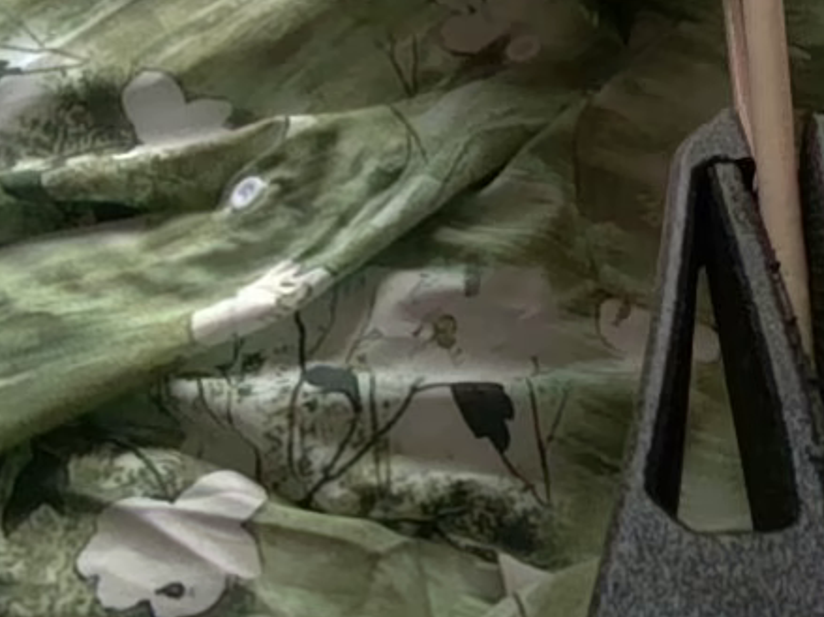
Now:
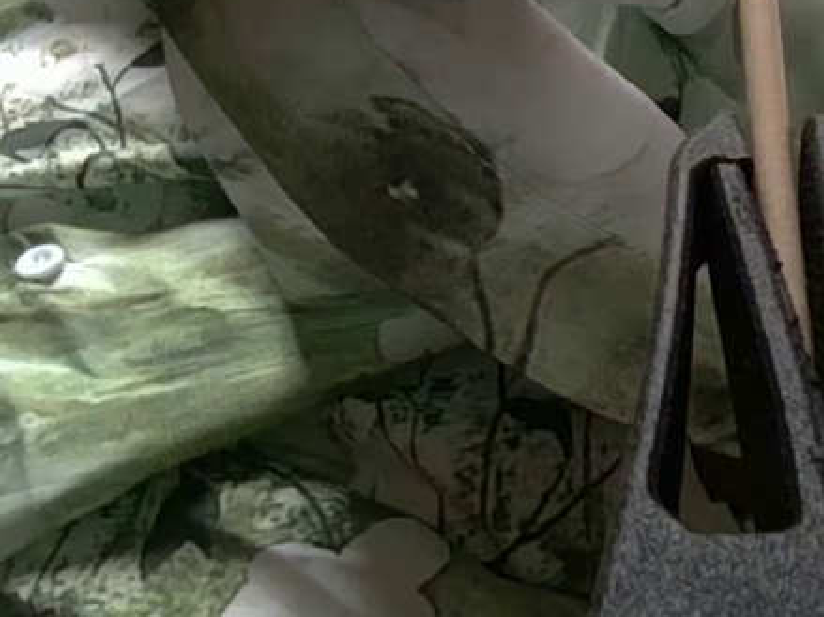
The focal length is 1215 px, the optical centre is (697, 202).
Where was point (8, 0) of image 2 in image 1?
out of view
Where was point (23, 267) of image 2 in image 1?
out of view
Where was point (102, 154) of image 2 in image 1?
out of view
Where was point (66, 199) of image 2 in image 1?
out of view
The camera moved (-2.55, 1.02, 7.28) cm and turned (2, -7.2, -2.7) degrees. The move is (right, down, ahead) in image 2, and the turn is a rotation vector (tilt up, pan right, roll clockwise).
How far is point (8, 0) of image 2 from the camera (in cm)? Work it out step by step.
Same point in image 1: out of view, so can't triangulate
Depth by eye ≈ 39.3 cm
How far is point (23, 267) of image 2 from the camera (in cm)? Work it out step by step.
Same point in image 1: out of view, so can't triangulate
Depth by eye ≈ 31.5 cm
